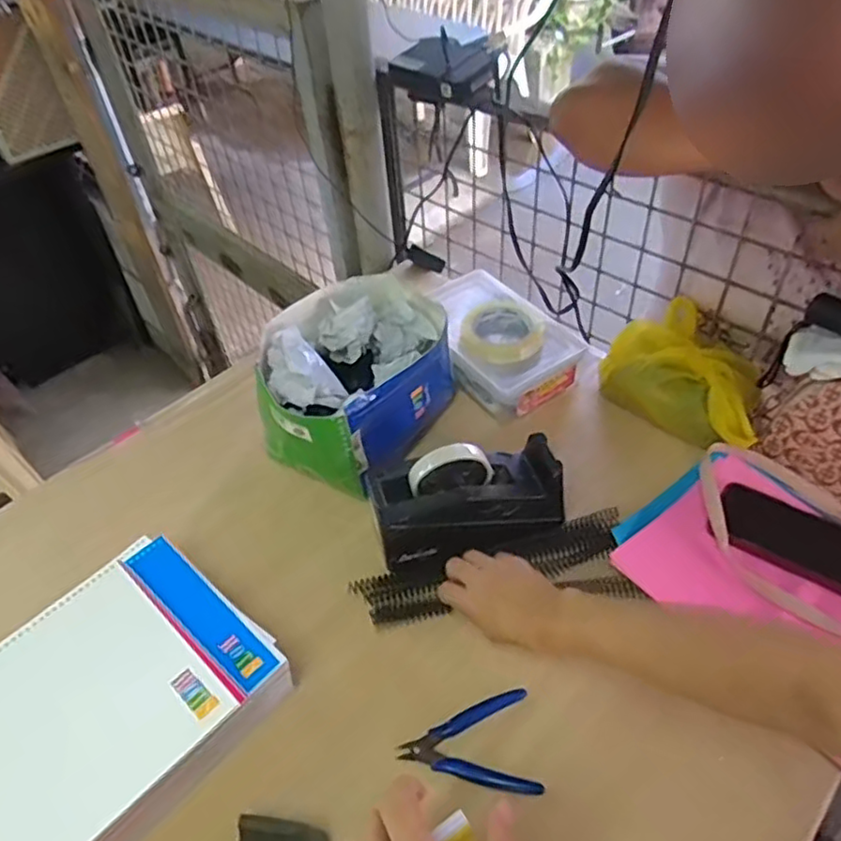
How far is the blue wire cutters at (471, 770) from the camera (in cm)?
57.0
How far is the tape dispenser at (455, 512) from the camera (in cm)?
69.9
